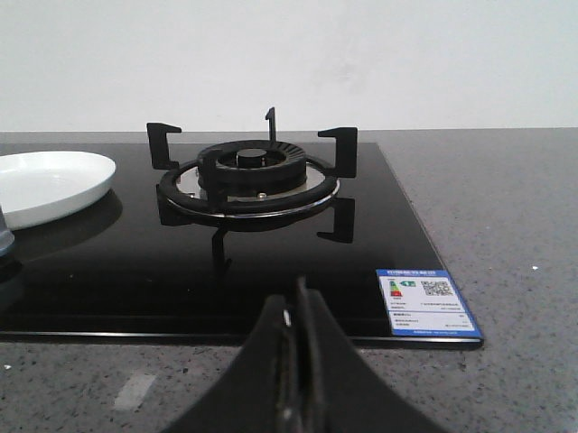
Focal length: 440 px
The blue label @ 426,303 and pixel 41,162: which is further from the camera?
Pixel 41,162
How far back from the lens is the plate @ 51,183?
47 centimeters
Pixel 512,286 is how far from the camera?
29 centimeters
Calculate the distance from the blue label @ 426,303 to the plate @ 51,183.
39 centimeters
